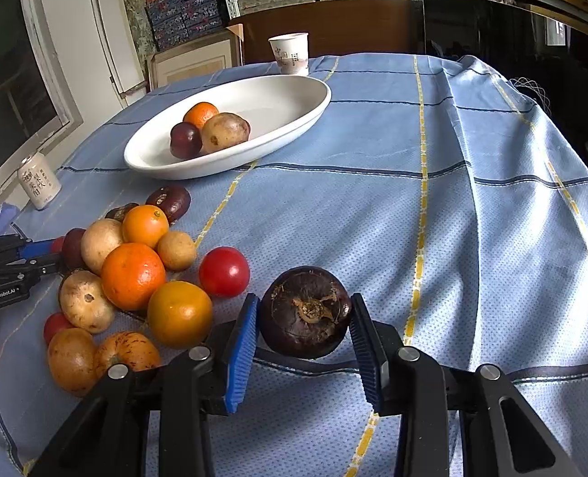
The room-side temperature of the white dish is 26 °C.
Prompt: Let me know how far beyond pixel (358, 61) pixel (237, 68) sits along the viewing direction. I need it in cm. No need to be exact. Don't use digits.
Response: twelve centimetres

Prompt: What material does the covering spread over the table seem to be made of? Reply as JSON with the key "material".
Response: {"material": "fabric"}

Prompt: Going by depth from the camera, is the blue tablecloth at (463, 216) the nearer one relative to the spot at (305, 311)? Write 1 for yes and 0 for no.
Response: 0

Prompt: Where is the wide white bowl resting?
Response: The wide white bowl is on the blue cloth that covers the table.

Prompt: Which is closer: pixel (389, 316), pixel (494, 78)?
Response: pixel (389, 316)

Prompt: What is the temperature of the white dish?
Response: The white dish is at 26 °C.

Prompt: Find the distance between the spot at (305, 311) and the blue tablecloth at (463, 216). I need it in cm. No need to be exact. Don't use digits.
Response: thirteen centimetres

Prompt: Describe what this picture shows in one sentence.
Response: A black two-fingered gripper holds a round dark fruit above a blue cloth, with a pile of assorted round produce to the left and a white dish with a few more pieces behind it.

